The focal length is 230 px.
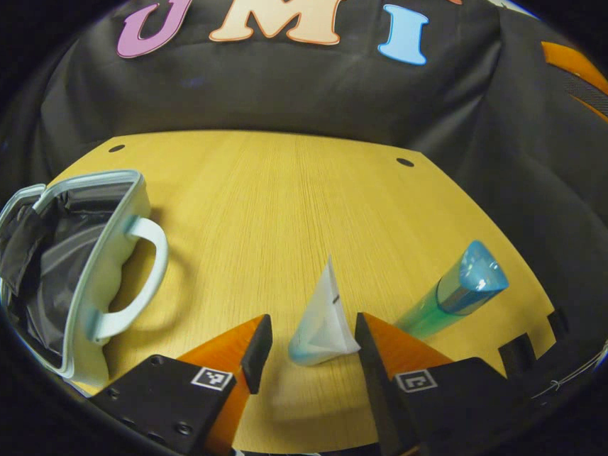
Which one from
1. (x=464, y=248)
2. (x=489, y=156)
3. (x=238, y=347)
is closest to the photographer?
(x=238, y=347)

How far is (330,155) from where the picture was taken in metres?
0.529

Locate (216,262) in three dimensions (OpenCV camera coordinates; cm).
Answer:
(-10.1, 4.4, 24.5)

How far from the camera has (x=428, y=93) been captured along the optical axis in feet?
1.761

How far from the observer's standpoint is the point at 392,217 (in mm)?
357

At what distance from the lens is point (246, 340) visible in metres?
0.108

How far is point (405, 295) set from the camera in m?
0.236

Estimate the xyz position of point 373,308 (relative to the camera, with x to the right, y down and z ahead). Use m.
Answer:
(0.073, 0.098, 0.220)

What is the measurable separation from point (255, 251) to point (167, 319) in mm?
138

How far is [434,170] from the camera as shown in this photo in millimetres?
583

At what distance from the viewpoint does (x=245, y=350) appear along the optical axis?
9.8 centimetres

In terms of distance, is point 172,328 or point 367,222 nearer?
point 172,328

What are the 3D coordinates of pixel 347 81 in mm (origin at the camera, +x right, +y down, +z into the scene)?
(119, -476, 516)

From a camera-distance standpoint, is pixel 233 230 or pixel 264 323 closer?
pixel 264 323

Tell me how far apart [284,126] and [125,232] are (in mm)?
569

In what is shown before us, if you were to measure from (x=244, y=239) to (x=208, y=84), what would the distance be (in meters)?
0.547

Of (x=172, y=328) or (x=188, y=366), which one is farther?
(x=172, y=328)

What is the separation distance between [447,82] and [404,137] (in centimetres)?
30.2

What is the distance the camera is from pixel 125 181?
231mm

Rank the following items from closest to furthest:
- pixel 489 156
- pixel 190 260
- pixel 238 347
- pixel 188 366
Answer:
pixel 188 366 < pixel 238 347 < pixel 190 260 < pixel 489 156

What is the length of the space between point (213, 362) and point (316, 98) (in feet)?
2.246

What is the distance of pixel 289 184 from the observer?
39.8cm

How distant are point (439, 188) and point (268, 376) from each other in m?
0.552
